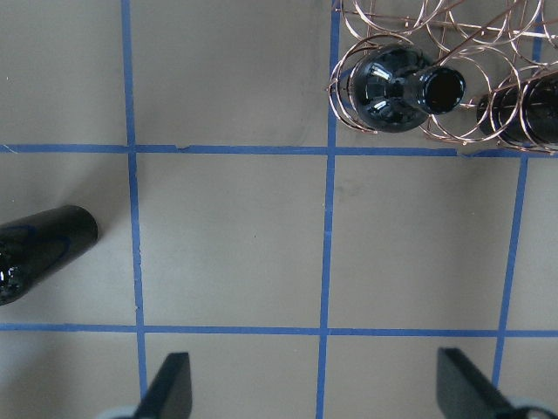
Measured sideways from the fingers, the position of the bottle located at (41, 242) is 25.0 centimeters left.
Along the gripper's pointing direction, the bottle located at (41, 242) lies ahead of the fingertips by 24.1 centimeters.
